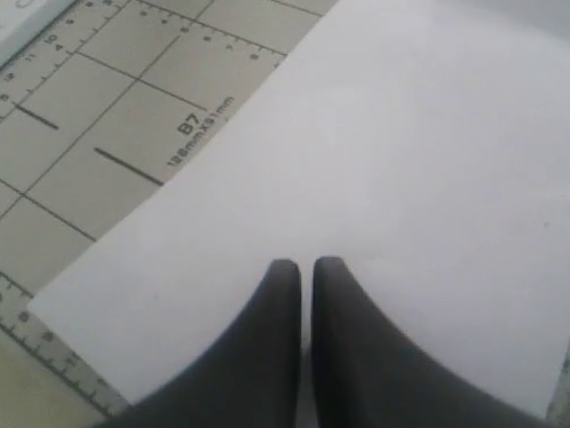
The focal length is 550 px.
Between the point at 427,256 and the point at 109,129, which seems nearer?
the point at 427,256

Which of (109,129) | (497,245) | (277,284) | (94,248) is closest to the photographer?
(277,284)

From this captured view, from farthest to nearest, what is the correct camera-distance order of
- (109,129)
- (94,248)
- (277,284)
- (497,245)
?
1. (109,129)
2. (94,248)
3. (497,245)
4. (277,284)

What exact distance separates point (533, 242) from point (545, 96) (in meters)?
0.05

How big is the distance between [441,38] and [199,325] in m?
0.11

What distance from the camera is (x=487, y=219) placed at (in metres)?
0.14

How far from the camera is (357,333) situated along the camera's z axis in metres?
0.09

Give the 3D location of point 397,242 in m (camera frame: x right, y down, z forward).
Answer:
(0.028, 0.007, 0.137)

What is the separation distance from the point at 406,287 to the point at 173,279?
0.06 m

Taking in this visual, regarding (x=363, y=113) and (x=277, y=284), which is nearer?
(x=277, y=284)

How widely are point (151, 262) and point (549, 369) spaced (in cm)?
9.8

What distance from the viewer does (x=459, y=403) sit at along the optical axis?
0.07 m

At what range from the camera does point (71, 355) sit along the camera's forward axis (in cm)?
14.0

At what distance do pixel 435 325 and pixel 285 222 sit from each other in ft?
0.15

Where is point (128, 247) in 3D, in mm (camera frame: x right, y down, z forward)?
(-42, 9, 152)

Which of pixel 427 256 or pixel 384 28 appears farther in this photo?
pixel 384 28

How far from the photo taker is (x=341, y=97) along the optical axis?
0.16 meters

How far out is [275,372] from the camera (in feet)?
0.24

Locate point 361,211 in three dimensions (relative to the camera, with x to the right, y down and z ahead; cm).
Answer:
(2.0, -0.1, 14.3)

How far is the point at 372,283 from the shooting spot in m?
0.13

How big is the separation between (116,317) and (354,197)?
0.223ft

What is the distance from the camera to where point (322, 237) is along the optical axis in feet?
0.47

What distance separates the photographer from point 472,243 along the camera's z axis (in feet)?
0.44
